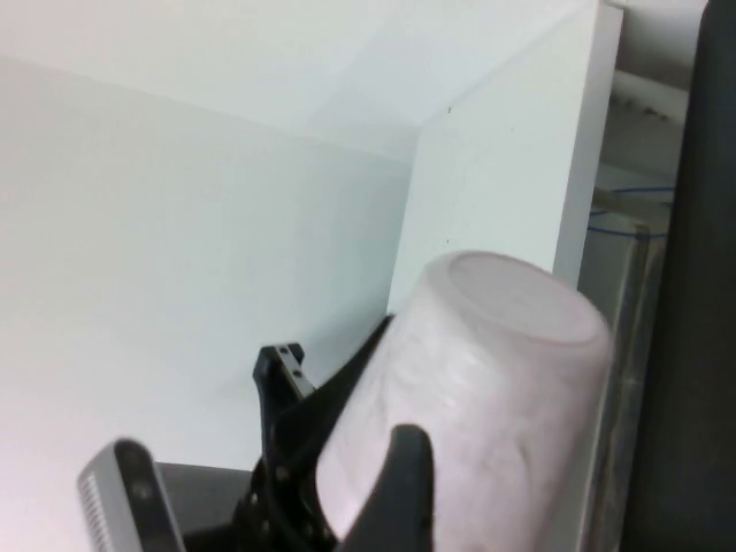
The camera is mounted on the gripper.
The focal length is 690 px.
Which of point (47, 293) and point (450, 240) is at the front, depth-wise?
point (450, 240)
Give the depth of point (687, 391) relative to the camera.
0.59 m
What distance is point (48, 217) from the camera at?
1.26 m
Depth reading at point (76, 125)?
1.27 m
